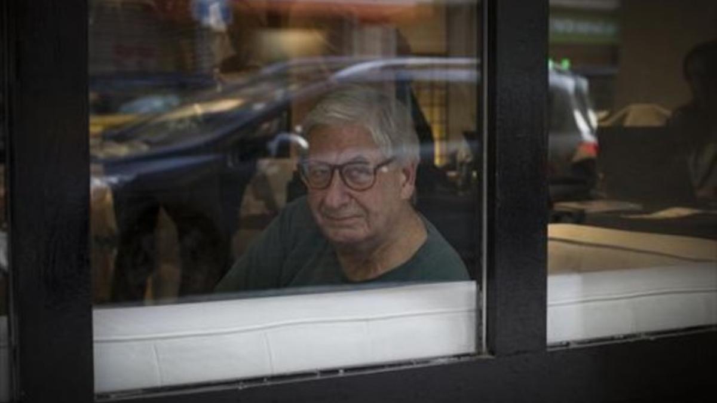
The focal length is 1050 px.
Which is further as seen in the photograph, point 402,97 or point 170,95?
point 170,95

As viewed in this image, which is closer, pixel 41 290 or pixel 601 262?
pixel 41 290

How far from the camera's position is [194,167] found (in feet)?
17.8

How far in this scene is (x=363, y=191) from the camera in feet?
8.23

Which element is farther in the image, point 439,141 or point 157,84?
point 157,84

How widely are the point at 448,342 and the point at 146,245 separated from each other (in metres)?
2.28

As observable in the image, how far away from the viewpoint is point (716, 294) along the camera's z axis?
2.50m

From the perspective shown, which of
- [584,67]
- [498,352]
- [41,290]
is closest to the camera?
[41,290]

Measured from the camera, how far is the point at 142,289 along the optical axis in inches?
125

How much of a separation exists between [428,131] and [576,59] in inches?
101

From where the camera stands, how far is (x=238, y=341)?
6.58 ft

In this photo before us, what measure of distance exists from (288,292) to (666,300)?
2.89ft

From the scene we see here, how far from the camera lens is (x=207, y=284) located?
281 centimetres

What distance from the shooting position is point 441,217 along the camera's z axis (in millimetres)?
2330

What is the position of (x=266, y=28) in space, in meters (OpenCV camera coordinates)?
(-0.49, -0.93, 5.65)

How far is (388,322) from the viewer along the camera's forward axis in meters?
2.14

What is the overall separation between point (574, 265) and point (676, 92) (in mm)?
1290

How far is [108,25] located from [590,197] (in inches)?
103

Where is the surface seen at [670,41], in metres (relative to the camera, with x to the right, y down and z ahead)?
(1.09, -0.56, 3.68)

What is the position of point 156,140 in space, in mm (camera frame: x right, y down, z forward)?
(-1114, -336, 5793)

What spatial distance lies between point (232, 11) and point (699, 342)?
375cm

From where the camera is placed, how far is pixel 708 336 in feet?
8.03

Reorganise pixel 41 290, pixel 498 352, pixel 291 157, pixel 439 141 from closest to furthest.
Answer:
pixel 41 290, pixel 498 352, pixel 439 141, pixel 291 157
